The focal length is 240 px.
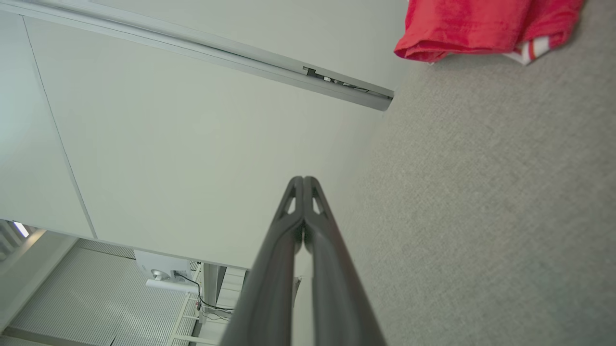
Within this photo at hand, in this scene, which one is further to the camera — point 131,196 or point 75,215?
point 75,215

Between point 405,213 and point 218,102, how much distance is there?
630 millimetres

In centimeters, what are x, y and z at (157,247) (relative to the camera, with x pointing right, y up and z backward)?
(-73.6, -38.8, -114.4)

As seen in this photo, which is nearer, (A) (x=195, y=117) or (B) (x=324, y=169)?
(A) (x=195, y=117)

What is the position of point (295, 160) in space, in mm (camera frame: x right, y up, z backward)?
(-37, 30, -814)

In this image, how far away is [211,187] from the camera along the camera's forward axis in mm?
905

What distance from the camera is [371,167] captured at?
379 mm

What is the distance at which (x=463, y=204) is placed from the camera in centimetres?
18.1

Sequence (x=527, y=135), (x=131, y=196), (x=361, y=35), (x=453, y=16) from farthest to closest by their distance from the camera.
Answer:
(x=131, y=196) → (x=361, y=35) → (x=453, y=16) → (x=527, y=135)

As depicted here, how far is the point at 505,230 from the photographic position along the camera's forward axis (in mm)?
146

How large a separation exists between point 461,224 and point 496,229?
0.028 metres

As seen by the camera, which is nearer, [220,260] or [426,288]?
[426,288]

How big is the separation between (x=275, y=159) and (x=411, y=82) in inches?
21.84

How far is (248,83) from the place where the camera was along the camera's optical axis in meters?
0.662

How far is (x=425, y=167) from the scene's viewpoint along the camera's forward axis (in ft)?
0.779

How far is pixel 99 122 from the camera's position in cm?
75.6

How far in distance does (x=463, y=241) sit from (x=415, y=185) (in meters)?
0.082

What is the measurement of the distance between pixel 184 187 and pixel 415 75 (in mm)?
883

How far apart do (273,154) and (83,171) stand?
2.508 ft

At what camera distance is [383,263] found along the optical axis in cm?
26.7

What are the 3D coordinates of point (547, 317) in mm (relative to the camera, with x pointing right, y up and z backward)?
(127, -79, -114)

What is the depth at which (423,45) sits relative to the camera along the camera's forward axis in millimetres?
212

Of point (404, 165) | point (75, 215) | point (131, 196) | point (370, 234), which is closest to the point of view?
point (404, 165)
